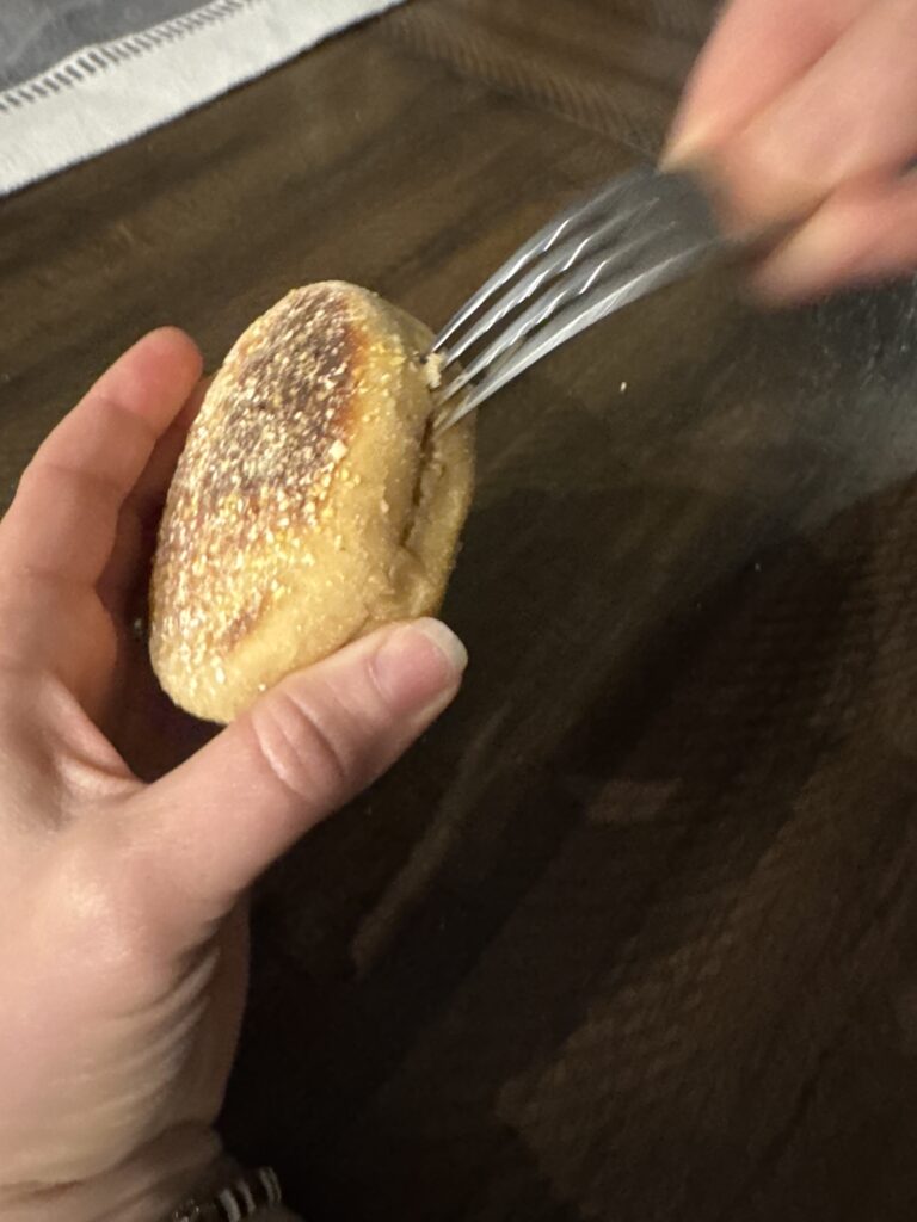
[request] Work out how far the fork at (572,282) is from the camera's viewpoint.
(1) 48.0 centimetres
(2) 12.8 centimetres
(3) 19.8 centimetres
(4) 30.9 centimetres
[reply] (4) 30.9 centimetres
